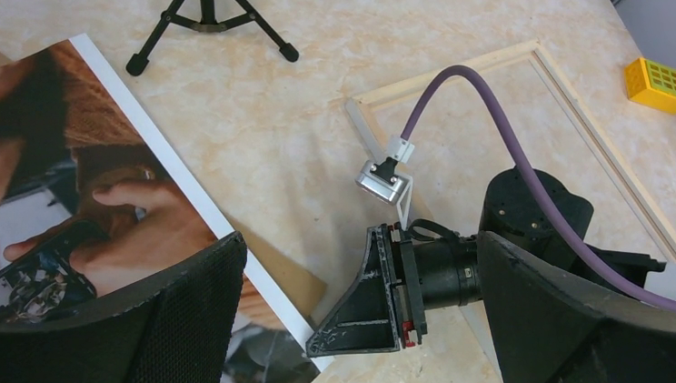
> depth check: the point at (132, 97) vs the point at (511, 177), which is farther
the point at (132, 97)
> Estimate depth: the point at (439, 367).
376 mm
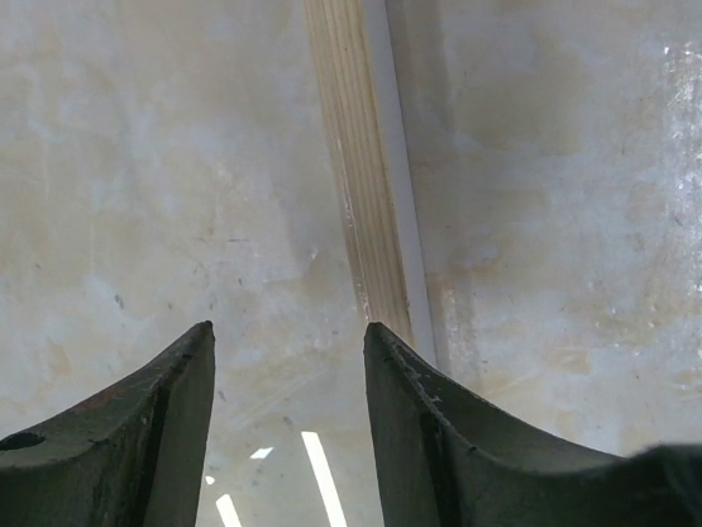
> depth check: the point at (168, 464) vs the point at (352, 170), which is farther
the point at (352, 170)
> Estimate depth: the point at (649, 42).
131 mm
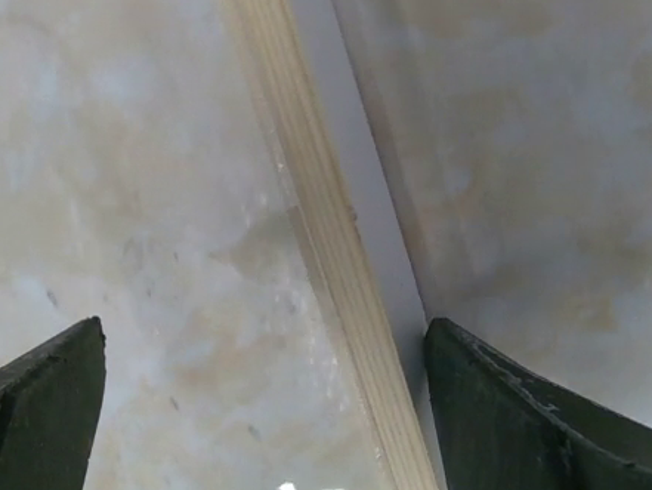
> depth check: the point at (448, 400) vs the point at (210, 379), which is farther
the point at (210, 379)
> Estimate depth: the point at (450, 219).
145 mm
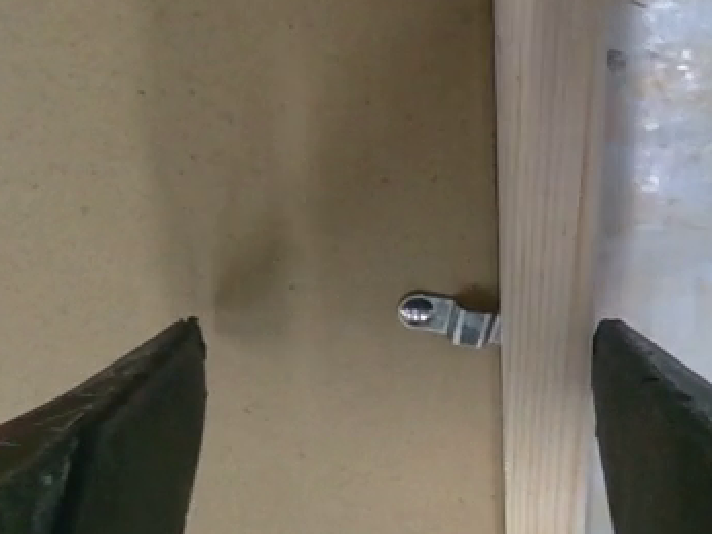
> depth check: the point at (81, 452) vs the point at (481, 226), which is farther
the point at (481, 226)
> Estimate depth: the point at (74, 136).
148 mm
